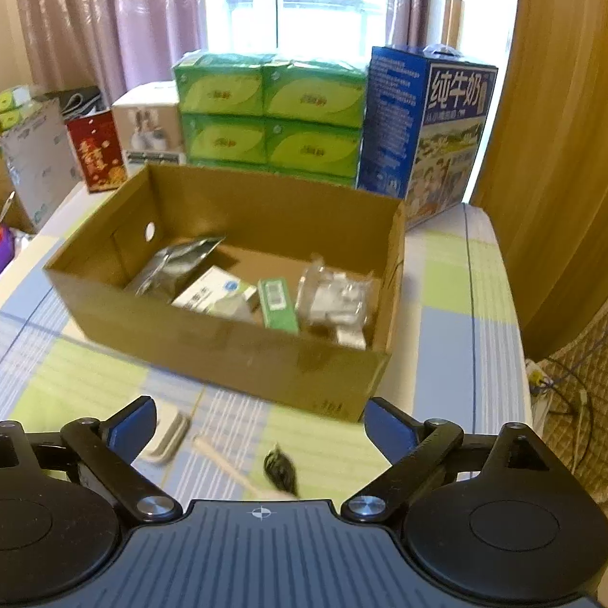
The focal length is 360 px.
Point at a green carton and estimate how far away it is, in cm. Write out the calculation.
Position in the image: (279, 302)
Opposite edges: (261, 310), (292, 303)
Size in the image = sqrt((292 - 261)**2 + (310 - 303)**2) = 32 px
True size ~ 3.2 cm
Depth = focal length * true size / size in the image = 360 * 3.2 / 32 = 36.0 cm
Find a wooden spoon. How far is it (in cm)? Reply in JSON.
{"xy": [233, 469], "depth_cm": 31.8}
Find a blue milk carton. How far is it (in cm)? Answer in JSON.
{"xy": [426, 126], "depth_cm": 37.6}
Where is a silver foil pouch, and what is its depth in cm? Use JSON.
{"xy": [170, 269], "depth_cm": 42.1}
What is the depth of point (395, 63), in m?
0.34
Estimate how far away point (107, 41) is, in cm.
105.8
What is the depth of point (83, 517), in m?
0.05
